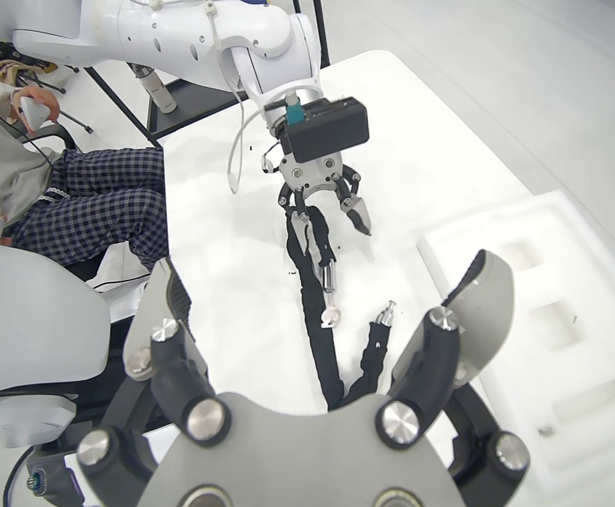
lens-to-surface at column 55, row 27 distance: 26 centimeters
the surface at column 334, row 389 / the surface at column 55, row 27 distance: 54 centimeters
shallower of the surface at column 333, row 352 and the surface at column 40, row 150: The surface at column 333, row 352
the surface at column 306, row 297 depth estimate: 37 centimeters
d(the surface at column 40, row 150, the surface at column 333, row 352): 95 centimeters
lens-to-surface at column 464, row 42 distance: 143 centimeters
